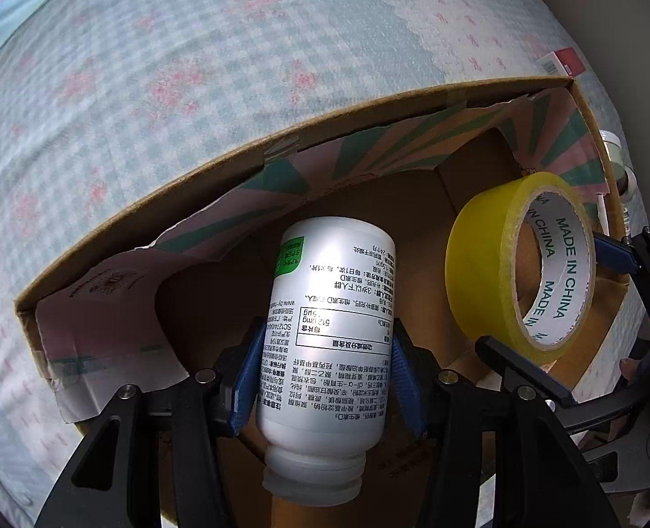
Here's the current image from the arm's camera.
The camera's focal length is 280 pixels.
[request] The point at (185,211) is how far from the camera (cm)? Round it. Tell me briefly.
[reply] 7 cm.
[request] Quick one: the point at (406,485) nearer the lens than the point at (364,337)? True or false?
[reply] False.
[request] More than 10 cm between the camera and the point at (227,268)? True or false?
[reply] True.
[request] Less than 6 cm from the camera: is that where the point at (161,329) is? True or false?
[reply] False.
